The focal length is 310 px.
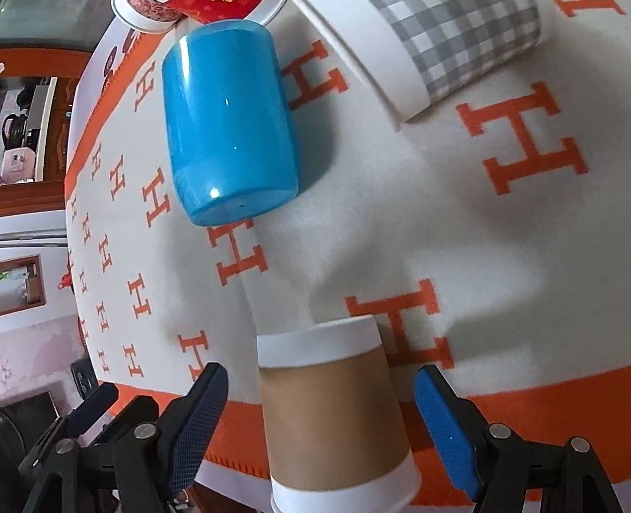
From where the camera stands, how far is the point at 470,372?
0.129 metres

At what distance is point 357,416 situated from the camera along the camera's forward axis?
0.107 m

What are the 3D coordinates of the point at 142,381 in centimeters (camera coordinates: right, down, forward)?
(-23.7, 16.2, 34.1)

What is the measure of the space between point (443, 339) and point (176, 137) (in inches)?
6.76

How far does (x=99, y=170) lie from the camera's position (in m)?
0.378

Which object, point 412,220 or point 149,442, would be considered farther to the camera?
point 412,220

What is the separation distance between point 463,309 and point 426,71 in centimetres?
10.4

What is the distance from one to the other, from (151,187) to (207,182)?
0.185 meters

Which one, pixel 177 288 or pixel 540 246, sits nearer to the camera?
pixel 540 246

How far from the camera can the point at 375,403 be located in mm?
113

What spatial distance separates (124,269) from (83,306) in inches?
12.20

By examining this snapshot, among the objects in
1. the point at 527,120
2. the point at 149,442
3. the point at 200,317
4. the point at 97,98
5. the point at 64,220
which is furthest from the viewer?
the point at 64,220

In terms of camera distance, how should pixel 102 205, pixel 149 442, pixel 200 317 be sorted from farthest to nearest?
pixel 102 205 > pixel 200 317 > pixel 149 442

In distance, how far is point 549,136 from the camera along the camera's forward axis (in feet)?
0.331

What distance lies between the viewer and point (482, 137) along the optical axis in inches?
4.70

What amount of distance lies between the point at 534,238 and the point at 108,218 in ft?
1.512

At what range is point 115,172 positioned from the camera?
33.6cm

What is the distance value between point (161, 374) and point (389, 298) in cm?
28.8

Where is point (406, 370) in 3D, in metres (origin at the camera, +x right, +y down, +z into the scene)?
(0.048, 0.060, 0.148)

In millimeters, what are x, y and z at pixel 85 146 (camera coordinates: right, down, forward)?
(-438, -229, 437)

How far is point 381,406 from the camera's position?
11.4 centimetres

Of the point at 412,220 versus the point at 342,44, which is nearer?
the point at 342,44

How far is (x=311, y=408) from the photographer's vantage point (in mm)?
108
